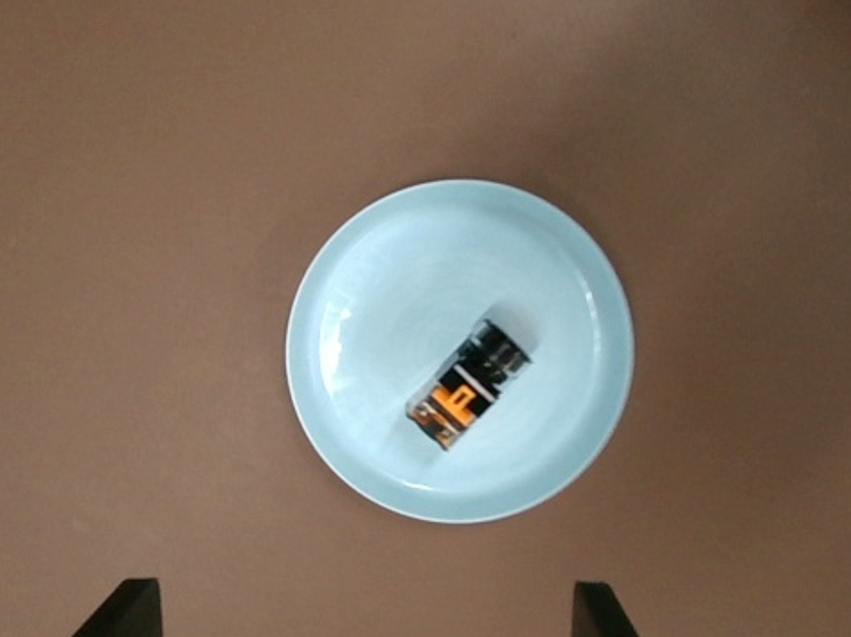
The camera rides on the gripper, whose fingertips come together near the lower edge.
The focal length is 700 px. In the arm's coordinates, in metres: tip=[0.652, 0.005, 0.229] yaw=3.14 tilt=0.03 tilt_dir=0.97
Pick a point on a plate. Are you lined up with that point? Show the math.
Plate: at (371, 303)
Spot straight below the gripper: (400, 423)
Error right in the picture ≈ -0.014 m
Error up in the picture ≈ 0.067 m
Picture right, in the arm's axes = (cos(yaw), sin(yaw)) = (cos(3.14), sin(3.14)) = (-1.000, 0.002)
Picture up, in the arm's axes = (-sin(yaw), cos(yaw)) = (-0.002, -1.000)
Move = error right * picture right + error up * picture up = -0.014 * (-1.000, 0.002) + 0.067 * (-0.002, -1.000) = (0.014, -0.067) m
Target = tip + move = (0.652, 0.005) + (0.014, -0.067) = (0.666, -0.062) m
Distance to move = sqrt(0.014^2 + (-0.067)^2) = 0.068 m
Lined up (within 0.02 m)? 0.068 >= 0.02, so no
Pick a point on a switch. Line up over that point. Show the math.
Switch: at (470, 391)
Spot straight below the gripper: (400, 423)
Error right in the picture ≈ 0.037 m
Error up in the picture ≈ 0.021 m
Picture right, in the arm's axes = (cos(yaw), sin(yaw)) = (cos(3.14), sin(3.14)) = (-1.000, 0.002)
Picture up, in the arm's axes = (-sin(yaw), cos(yaw)) = (-0.002, -1.000)
Move = error right * picture right + error up * picture up = 0.037 * (-1.000, 0.002) + 0.021 * (-0.002, -1.000) = (-0.037, -0.021) m
Target = tip + move = (0.652, 0.005) + (-0.037, -0.021) = (0.615, -0.016) m
Distance to move = sqrt((-0.037)^2 + (-0.021)^2) = 0.043 m
Lined up before moving (within 0.02 m)? 0.043 >= 0.02, so no
